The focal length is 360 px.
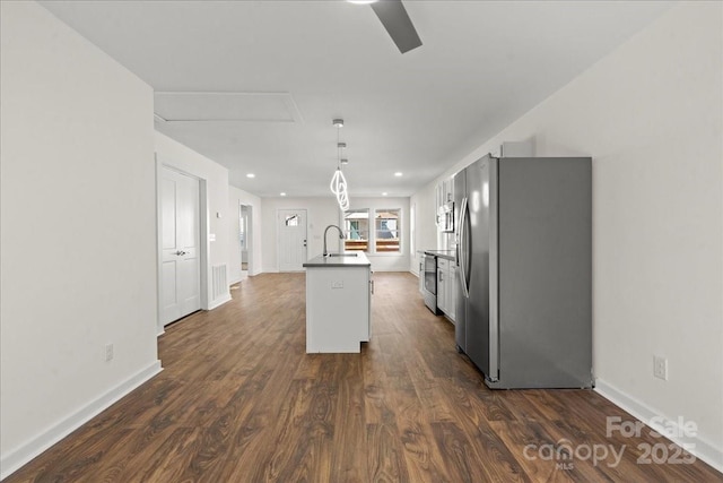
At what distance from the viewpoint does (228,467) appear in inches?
73.5

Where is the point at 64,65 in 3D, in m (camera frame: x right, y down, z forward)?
(-1.85, -1.10, 2.26)

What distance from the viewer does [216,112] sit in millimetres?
3789

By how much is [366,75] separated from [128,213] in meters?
2.21

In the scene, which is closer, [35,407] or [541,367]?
[35,407]

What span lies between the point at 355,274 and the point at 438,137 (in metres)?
2.36

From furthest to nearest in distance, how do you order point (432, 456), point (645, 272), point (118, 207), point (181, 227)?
point (181, 227) > point (118, 207) > point (645, 272) > point (432, 456)

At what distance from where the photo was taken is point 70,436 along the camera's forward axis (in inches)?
86.2

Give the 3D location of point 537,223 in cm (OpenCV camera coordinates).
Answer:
(137, -14, 283)

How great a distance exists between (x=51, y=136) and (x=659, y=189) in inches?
145

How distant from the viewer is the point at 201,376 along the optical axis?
10.3 ft

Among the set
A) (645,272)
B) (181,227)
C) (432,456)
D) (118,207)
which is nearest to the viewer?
(432,456)

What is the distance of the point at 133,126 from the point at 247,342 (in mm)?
2444

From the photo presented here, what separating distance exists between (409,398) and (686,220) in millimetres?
2047

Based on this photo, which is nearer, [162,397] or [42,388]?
[42,388]

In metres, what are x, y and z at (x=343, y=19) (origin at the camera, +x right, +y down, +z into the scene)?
(-0.11, -1.36, 2.22)

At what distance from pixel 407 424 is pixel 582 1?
2705 millimetres

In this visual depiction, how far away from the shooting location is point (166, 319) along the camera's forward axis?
4.85m

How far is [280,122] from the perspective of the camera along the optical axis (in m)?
4.15

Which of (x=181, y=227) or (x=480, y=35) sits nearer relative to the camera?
(x=480, y=35)

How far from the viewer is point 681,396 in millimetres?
2088

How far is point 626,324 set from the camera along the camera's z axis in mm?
2502

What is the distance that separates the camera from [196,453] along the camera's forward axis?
2.00 metres
